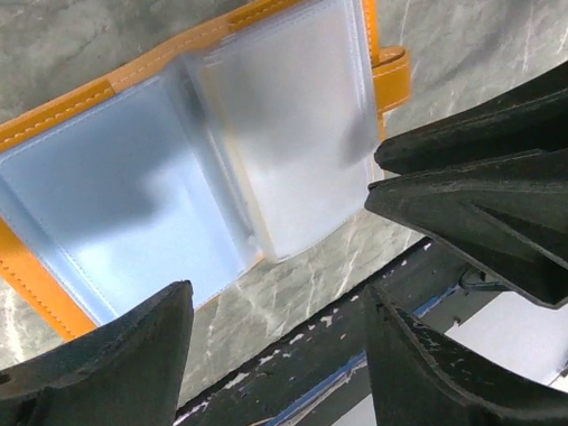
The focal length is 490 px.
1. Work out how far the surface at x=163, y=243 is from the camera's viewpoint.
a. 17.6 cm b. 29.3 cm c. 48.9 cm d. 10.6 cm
a
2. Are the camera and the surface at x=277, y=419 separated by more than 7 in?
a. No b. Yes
b
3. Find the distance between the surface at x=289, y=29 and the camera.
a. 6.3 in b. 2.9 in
a
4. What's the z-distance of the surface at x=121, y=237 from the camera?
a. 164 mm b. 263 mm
a
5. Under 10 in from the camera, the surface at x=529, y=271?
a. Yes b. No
a
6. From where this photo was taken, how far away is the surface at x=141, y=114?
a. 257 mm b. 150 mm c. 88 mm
b
